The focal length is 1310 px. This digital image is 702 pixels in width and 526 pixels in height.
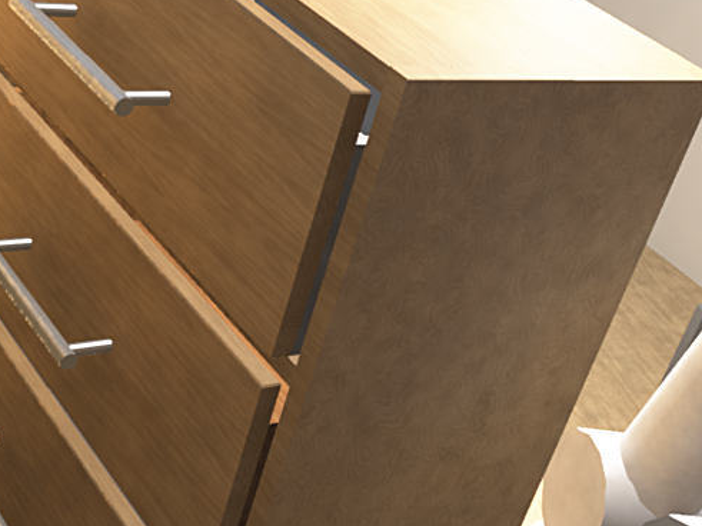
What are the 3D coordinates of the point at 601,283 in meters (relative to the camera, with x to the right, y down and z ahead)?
(0.139, 0.011, 0.730)

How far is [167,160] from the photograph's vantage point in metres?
0.69

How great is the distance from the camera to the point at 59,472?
2.708 ft

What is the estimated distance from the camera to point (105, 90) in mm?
667

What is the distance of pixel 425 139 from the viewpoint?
582 millimetres

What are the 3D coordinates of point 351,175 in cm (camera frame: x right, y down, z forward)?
(0.0, -4.0, 59.8)

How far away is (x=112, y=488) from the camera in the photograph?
2.585 feet

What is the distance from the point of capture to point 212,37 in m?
0.65

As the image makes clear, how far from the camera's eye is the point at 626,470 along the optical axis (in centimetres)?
97.1

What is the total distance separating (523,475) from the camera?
796 millimetres

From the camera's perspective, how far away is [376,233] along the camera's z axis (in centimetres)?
59.8

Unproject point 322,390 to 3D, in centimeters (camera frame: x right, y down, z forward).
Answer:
(-1.4, 6.2, 63.7)
